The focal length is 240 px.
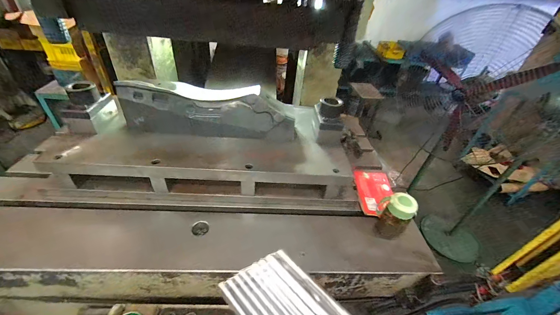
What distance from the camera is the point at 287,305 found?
0.360 m

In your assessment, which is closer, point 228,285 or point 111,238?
point 228,285

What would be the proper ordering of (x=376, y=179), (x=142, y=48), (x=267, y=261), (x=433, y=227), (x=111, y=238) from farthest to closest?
1. (x=433, y=227)
2. (x=142, y=48)
3. (x=376, y=179)
4. (x=111, y=238)
5. (x=267, y=261)

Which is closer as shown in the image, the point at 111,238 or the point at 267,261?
the point at 267,261

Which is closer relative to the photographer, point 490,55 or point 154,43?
point 154,43

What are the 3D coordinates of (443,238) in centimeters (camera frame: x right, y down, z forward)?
(141.9, 69.9, 206.7)

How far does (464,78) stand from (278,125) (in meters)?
1.373

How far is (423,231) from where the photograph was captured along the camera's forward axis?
217.1 centimetres

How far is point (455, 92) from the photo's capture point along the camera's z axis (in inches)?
56.47

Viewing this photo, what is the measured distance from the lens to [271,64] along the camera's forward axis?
4.880ft

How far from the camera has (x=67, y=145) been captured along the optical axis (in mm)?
660

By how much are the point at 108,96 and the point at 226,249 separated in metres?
0.591

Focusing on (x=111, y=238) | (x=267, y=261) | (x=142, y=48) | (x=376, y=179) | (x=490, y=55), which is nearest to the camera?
(x=267, y=261)

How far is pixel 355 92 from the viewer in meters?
2.761

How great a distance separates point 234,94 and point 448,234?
7.440ft

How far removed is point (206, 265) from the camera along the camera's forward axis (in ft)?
2.006

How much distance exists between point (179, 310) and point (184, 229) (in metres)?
0.193

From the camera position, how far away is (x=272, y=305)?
36.3 centimetres

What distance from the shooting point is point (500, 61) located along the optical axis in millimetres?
1208

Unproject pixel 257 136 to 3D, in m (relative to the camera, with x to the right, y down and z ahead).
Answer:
(-0.069, -0.064, 0.735)

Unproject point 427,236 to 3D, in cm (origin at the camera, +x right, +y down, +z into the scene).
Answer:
(132.9, 71.5, 214.9)

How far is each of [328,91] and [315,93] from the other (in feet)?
0.208

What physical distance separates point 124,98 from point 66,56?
1.150 meters
